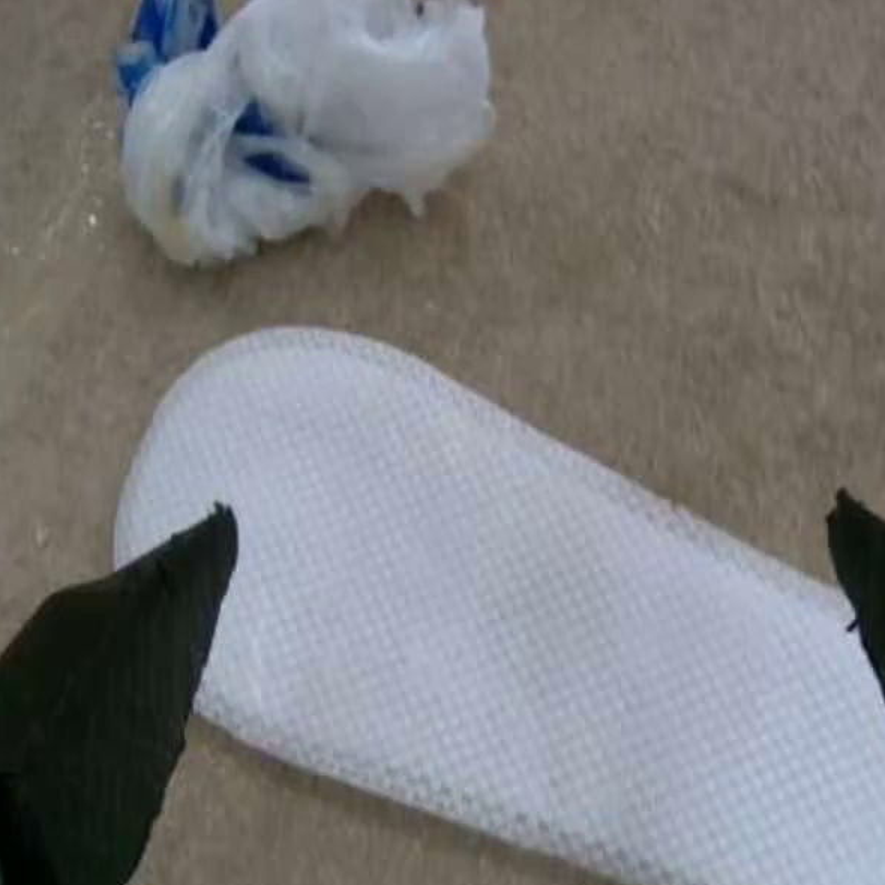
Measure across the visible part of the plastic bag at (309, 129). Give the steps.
True size ≈ 13.8 cm
Endpoints: (125, 129), (489, 129)
Size in the image = 489 − 125 = 364 px
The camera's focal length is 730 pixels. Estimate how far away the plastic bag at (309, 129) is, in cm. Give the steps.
Depth = focal length × true size ÷ size in the image = 730 × 13.8 ÷ 364 = 27.7 cm
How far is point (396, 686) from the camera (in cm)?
23.3
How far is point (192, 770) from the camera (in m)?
0.231
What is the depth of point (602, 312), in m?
0.283
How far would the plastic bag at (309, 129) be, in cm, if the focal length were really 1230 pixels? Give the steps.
Depth = focal length × true size ÷ size in the image = 1230 × 13.8 ÷ 364 = 46.6 cm
